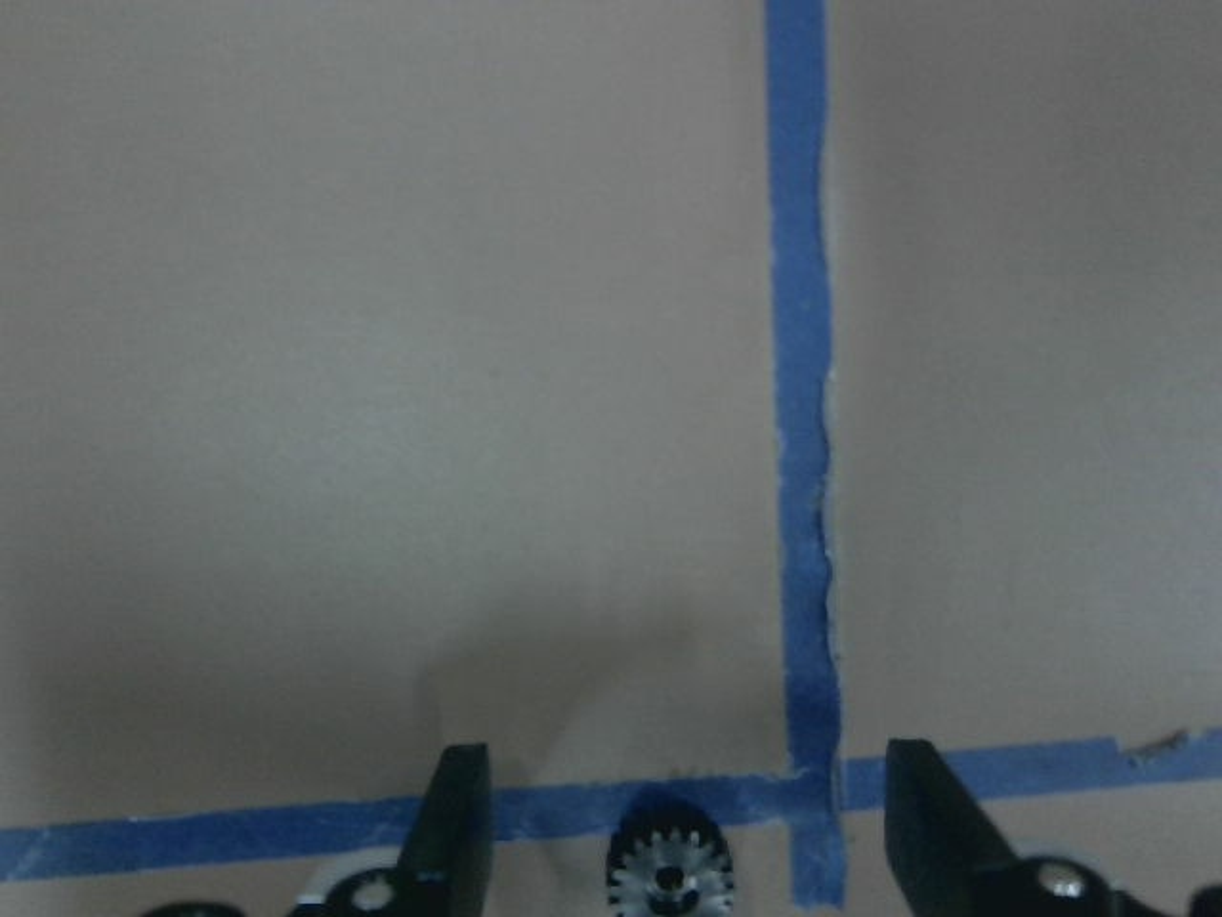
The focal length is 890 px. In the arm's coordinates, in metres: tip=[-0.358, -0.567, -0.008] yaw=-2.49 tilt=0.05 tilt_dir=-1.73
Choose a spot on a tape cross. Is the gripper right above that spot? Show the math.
Tape cross: pixel (814, 780)
Spot straight below the gripper: (684, 779)
Gap right in the picture ≈ 0.024 m
Gap up in the picture ≈ 0.000 m
Picture right, in the arm's axes = (cos(yaw), sin(yaw)) = (cos(-2.49), sin(-2.49)) = (-0.795, -0.606)
Picture up, in the arm's axes = (-sin(yaw), cos(yaw)) = (0.606, -0.795)
Move = gap right × picture right + gap up × picture up = 0.024 × (-0.795, -0.606) + 0.000 × (0.606, -0.795) = (-0.019, -0.015) m
Target = tip + move = (-0.358, -0.567) + (-0.019, -0.015) = (-0.377, -0.582) m
Length of the move = √((-0.019)² + (-0.015)²) = 0.024 m
Lined up (within 0.02 m)? 0.024 ≥ 0.02, so no
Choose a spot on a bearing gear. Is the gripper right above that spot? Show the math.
Bearing gear: pixel (667, 877)
Spot straight below the gripper: (684, 779)
Gap right in the picture ≈ -0.004 m
Gap up in the picture ≈ -0.015 m
Picture right, in the arm's axes = (cos(yaw), sin(yaw)) = (cos(-2.49), sin(-2.49)) = (-0.795, -0.606)
Picture up, in the arm's axes = (-sin(yaw), cos(yaw)) = (0.606, -0.795)
Move = gap right × picture right + gap up × picture up = -0.004 × (-0.795, -0.606) + (-0.015) × (0.606, -0.795) = (-0.006, 0.014) m
Target = tip + move = (-0.358, -0.567) + (-0.006, 0.014) = (-0.364, -0.553) m
Length of the move = √((-0.006)² + 0.014²) = 0.015 m
Lined up (within 0.02 m)? 0.015 < 0.02, so yes
